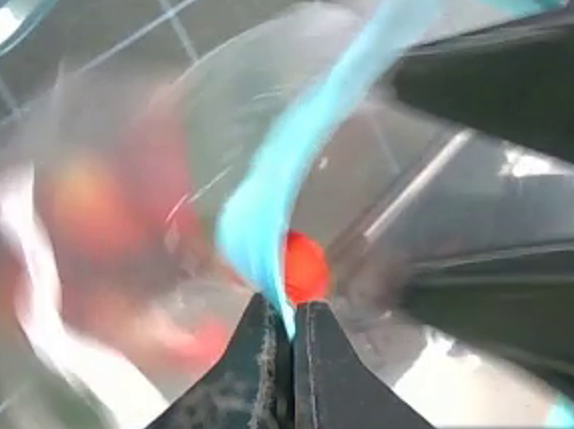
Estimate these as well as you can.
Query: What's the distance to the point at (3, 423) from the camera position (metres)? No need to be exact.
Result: 0.38 metres
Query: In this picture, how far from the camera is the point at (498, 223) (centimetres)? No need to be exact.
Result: 51 centimetres
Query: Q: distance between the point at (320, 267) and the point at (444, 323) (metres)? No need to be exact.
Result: 0.37 metres
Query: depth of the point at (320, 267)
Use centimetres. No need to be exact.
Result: 51 centimetres
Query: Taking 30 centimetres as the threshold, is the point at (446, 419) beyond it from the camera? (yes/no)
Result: yes
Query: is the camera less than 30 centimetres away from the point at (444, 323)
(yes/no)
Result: yes
